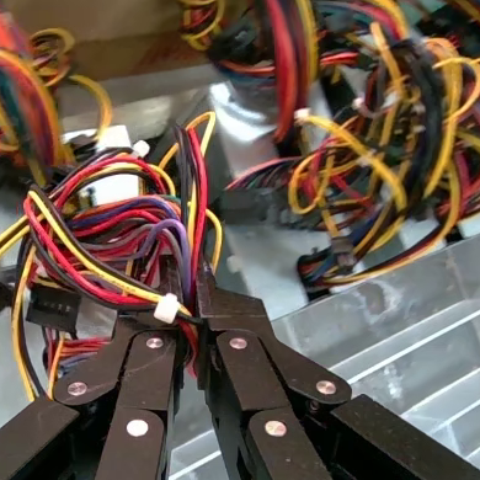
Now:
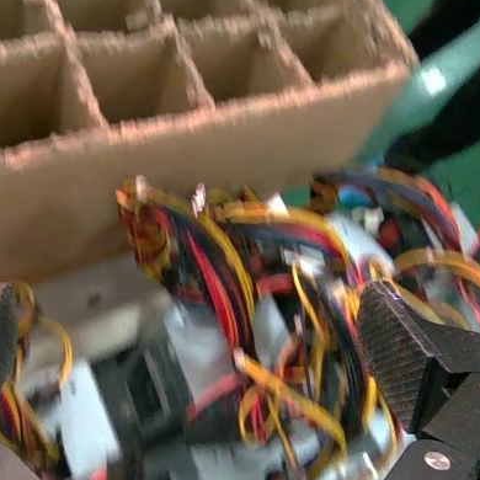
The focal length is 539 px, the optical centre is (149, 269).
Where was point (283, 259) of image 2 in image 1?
[347, 35]
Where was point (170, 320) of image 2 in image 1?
[215, 93]
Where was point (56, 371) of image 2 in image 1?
[92, 125]
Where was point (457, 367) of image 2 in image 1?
on the gripper
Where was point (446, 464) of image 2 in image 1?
on the gripper
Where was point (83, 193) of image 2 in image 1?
out of view
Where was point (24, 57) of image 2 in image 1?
out of view
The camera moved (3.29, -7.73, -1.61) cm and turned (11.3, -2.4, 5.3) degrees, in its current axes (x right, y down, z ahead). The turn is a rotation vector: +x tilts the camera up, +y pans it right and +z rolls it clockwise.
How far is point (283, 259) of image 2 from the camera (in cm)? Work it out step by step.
Same point in image 1: (347, 35)
Lens distortion: small
Without the rotation = (347, 35) rotated by (-11.3, 2.4, -5.3) degrees = (342, 133)
Disparity in y = 133 - 259 = -126 px
Pixels from centre = 133 - 269 = -136 px
Depth = (focal length * move down - pixels from centre * move ahead) / disparity = (539 * (-7.73) - (-136) * (-1.61)) / (-126) = (-4166.47 - 218.96) / (-126) = -4385.43 / (-126) = 34.8 cm
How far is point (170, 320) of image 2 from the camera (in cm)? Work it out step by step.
Same point in image 1: (215, 93)
Lens distortion: small
Without the rotation = (215, 93) rotated by (-11.3, 2.4, -5.3) degrees = (224, 198)
Disparity in y = 198 - 320 = -122 px
Pixels from centre = 198 - 269 = -71 px
Depth = (focal length * move down - pixels from centre * move ahead) / disparity = (539 * (-7.73) - (-71) * (-1.61)) / (-122) = (-4166.47 - 114.31) / (-122) = -4280.78 / (-122) = 35.1 cm
